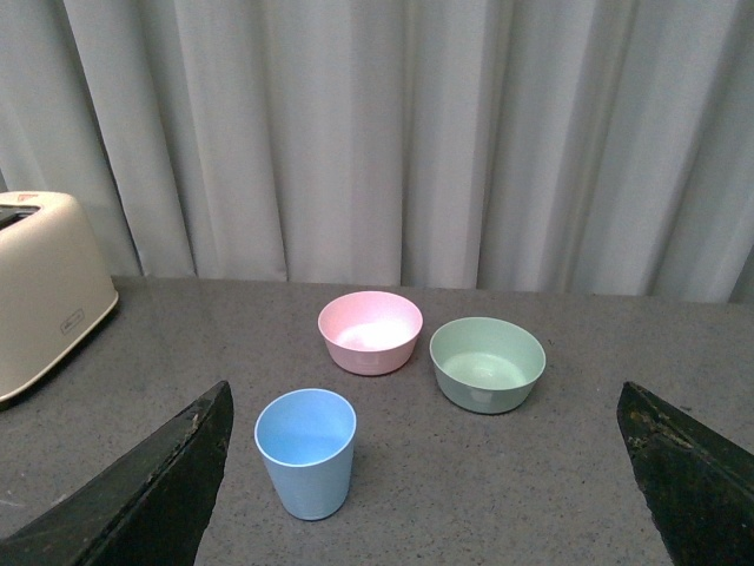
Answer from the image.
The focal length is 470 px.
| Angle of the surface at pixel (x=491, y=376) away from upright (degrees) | 84 |
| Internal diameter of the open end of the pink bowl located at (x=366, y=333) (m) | 0.11 |
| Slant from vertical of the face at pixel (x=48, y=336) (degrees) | 2 |
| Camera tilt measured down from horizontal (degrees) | 30 |
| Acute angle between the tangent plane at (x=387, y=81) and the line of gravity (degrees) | 2 |
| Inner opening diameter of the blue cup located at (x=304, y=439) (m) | 0.07 |
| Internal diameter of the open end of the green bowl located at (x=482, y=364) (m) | 0.11 |
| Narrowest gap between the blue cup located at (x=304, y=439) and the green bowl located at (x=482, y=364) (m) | 0.12 |
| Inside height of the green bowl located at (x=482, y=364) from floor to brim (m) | 0.04 |
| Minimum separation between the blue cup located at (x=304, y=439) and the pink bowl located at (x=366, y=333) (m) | 0.11 |
